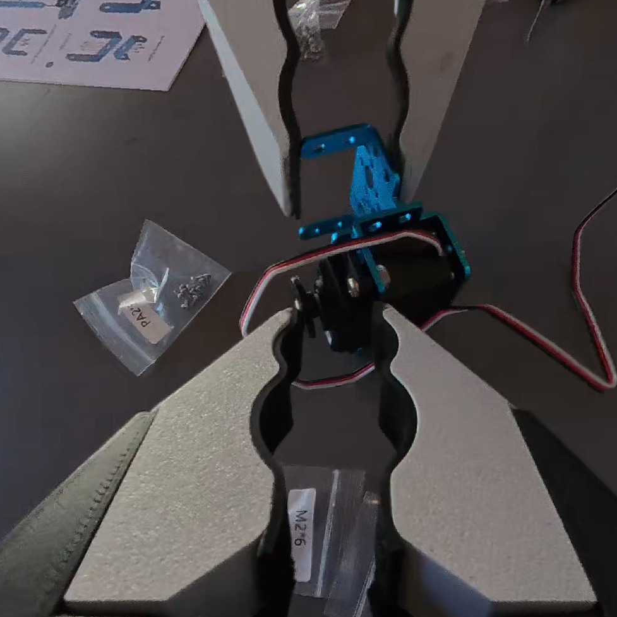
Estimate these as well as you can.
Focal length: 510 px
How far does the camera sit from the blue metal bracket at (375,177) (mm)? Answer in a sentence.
It's roughly 173 mm from the lens.

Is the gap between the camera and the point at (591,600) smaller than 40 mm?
nope

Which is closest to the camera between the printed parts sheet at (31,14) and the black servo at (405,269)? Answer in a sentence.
The black servo is closest.

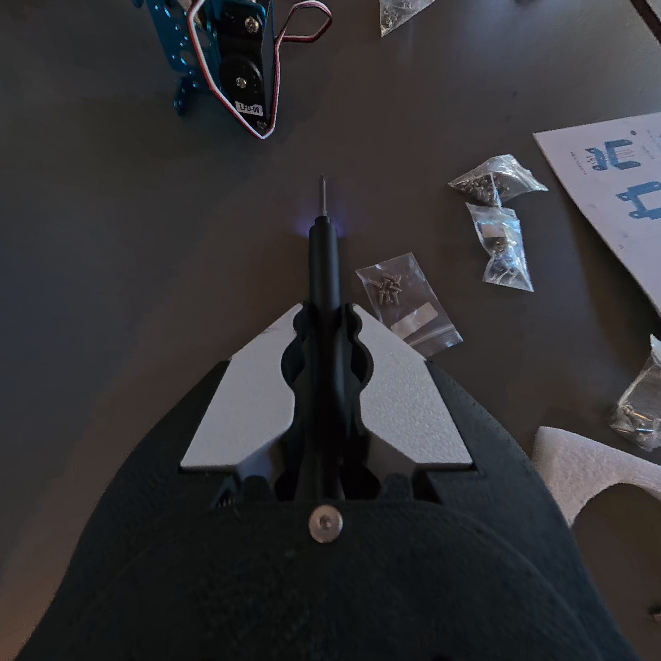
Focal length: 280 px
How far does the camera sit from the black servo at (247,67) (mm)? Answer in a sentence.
It's roughly 134 mm from the lens.

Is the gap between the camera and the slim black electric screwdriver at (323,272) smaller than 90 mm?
nope

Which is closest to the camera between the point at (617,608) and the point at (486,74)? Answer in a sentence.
The point at (617,608) is closest.

